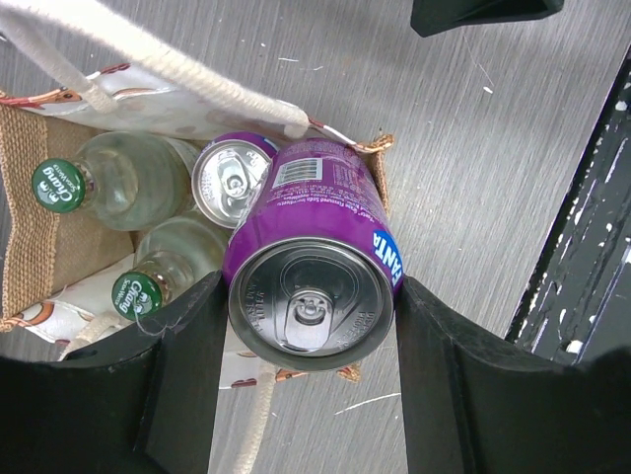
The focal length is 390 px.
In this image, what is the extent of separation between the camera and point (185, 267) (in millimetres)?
228

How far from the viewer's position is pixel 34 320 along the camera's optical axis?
22.1cm

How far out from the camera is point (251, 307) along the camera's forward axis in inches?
4.99

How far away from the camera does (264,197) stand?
0.139m

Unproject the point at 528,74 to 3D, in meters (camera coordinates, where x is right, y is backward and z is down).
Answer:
(0.178, -0.319, -0.137)

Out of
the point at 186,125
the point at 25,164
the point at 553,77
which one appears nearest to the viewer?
the point at 25,164

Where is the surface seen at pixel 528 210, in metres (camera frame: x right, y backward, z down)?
(0.188, -0.339, -0.025)

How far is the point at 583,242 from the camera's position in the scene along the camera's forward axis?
1.114 ft

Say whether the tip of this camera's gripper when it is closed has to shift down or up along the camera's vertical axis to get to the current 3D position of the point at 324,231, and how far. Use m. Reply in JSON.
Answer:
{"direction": "up", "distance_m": 0.019}

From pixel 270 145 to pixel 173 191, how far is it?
0.233 ft

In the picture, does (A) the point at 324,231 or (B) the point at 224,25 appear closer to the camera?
(A) the point at 324,231

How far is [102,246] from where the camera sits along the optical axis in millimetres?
287

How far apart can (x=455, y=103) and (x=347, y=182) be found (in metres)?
0.232

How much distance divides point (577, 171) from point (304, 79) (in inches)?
9.79

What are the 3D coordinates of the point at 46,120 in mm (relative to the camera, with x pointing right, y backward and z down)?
(-150, -213, -66)

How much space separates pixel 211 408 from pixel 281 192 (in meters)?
0.074

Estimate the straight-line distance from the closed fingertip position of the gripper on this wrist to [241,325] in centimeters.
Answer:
3.3

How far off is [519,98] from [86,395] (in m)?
0.365

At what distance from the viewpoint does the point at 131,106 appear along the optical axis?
0.230m

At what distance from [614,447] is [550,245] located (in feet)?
1.140

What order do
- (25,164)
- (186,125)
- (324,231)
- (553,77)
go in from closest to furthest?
(324,231) → (25,164) → (186,125) → (553,77)

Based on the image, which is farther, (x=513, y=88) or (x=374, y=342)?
(x=513, y=88)

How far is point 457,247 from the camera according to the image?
13.71 inches

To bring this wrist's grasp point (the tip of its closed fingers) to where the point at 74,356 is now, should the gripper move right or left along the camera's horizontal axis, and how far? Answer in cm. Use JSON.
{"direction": "left", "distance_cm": 4.2}

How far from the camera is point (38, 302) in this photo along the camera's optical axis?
0.234 meters

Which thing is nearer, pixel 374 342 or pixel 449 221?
pixel 374 342

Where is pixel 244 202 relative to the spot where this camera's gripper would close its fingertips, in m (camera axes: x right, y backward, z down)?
(-0.042, -0.088, -0.039)
